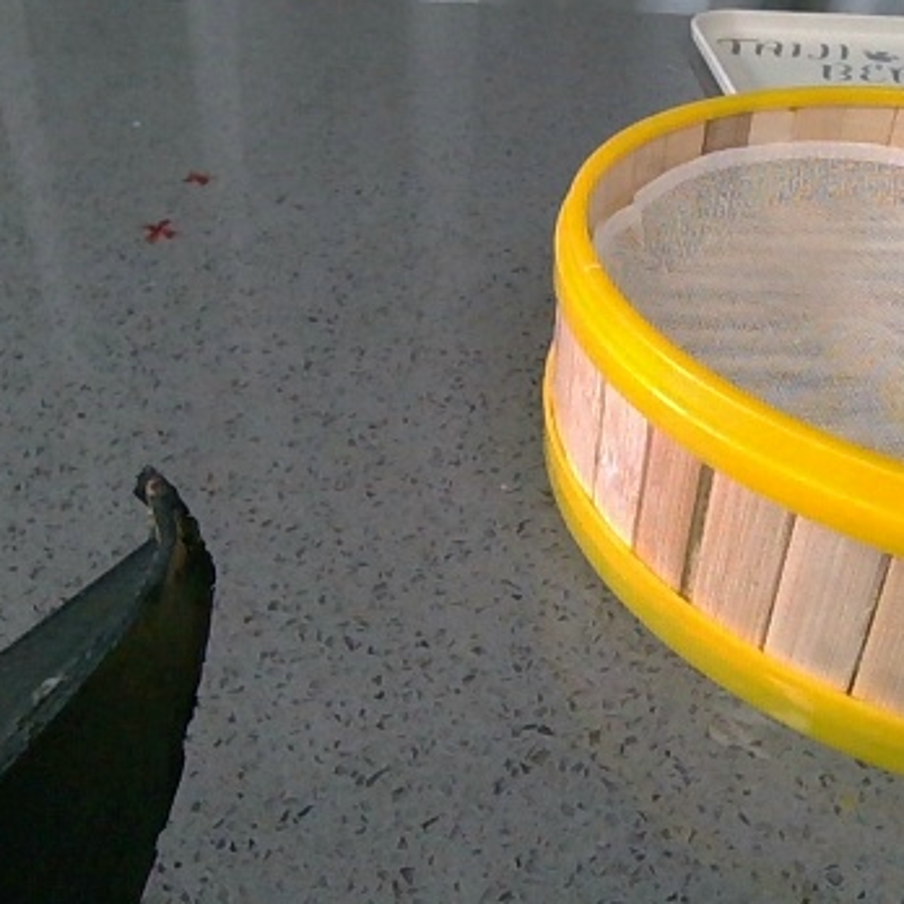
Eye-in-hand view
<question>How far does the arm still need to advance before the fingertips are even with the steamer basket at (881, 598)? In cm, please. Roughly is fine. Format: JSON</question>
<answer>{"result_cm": 6}</answer>
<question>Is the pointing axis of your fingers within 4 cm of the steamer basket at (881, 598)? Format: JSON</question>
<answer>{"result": false}</answer>
